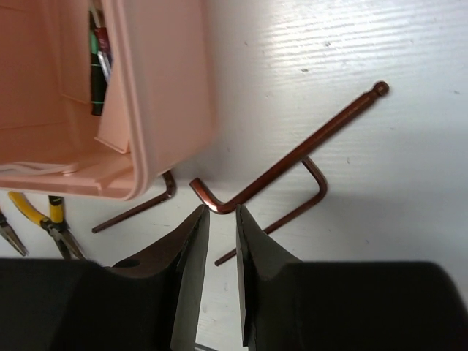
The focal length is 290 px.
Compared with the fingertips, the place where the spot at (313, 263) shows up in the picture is lower.
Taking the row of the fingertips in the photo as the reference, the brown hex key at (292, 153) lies above it.
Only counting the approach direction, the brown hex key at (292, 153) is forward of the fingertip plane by 7.8 cm.
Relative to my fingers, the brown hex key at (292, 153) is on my right.
